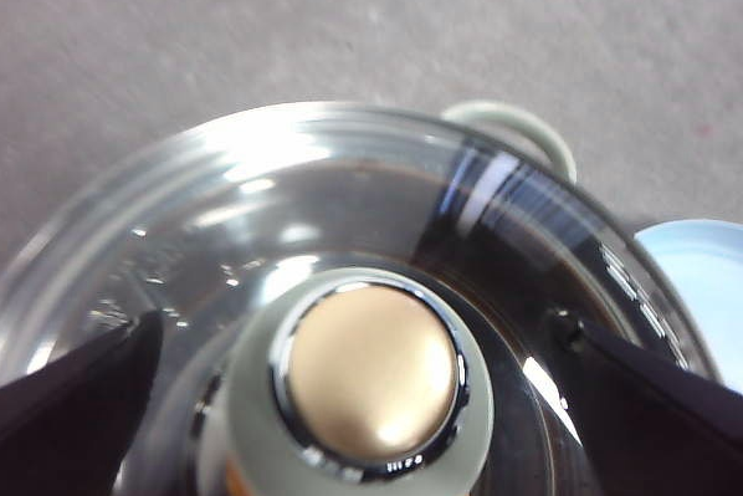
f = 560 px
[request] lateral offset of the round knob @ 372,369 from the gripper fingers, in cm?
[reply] About 0.4 centimeters to the right.
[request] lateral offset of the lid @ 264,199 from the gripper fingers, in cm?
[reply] About 3.8 centimeters to the left.
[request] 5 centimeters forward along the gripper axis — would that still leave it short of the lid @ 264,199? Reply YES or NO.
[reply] YES
